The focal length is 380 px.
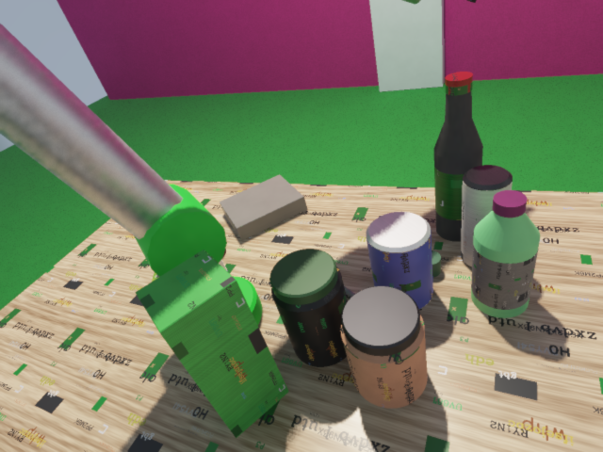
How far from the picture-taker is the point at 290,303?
0.385 metres

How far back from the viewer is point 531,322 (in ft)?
1.416

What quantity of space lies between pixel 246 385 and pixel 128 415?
181 millimetres

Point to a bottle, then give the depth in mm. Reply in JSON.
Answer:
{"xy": [504, 257], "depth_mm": 390}

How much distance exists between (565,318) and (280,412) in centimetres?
33.4

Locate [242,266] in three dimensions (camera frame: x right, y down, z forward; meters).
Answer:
(-0.097, 0.066, 0.630)

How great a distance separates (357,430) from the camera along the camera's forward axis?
38.3cm

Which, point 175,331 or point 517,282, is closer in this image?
point 175,331

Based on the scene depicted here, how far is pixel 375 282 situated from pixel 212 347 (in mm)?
226

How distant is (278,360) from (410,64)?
2.650 metres

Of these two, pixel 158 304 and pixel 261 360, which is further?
pixel 261 360

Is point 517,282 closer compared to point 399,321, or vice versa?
point 399,321

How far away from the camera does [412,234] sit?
43.0 cm

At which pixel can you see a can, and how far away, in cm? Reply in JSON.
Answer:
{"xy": [401, 254], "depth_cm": 41.9}

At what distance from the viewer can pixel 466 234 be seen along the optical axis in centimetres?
48.7

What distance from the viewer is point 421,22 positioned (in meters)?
2.460

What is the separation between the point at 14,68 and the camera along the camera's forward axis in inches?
11.37

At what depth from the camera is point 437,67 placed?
2.590 metres

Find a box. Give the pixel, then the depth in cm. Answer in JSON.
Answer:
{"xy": [216, 339], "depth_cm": 33.7}

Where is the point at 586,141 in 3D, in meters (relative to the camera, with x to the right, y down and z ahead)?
(1.311, -0.388, 1.752)
